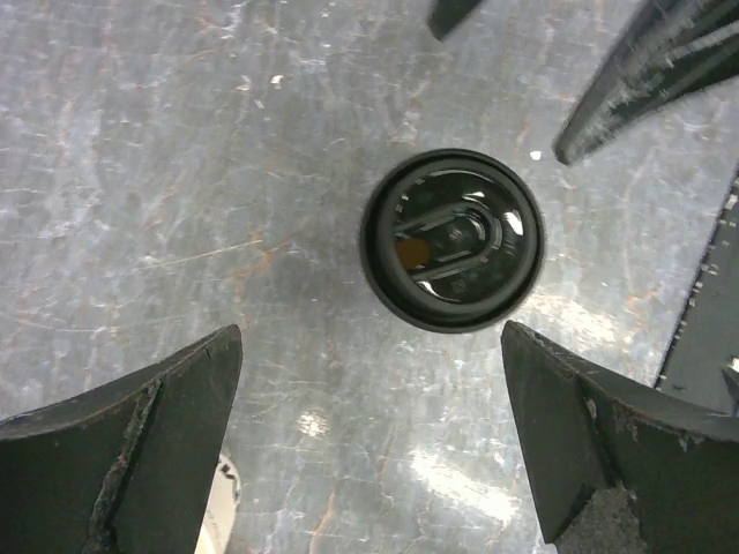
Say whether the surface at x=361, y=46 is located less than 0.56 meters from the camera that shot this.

Yes

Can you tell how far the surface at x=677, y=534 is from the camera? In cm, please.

6.6 centimeters

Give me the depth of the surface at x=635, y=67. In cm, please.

12.7 centimeters

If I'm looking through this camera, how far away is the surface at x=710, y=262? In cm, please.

34.4 centimeters

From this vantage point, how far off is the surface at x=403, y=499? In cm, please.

31.4 centimeters

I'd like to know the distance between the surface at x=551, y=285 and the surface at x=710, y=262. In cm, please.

12.9 centimeters

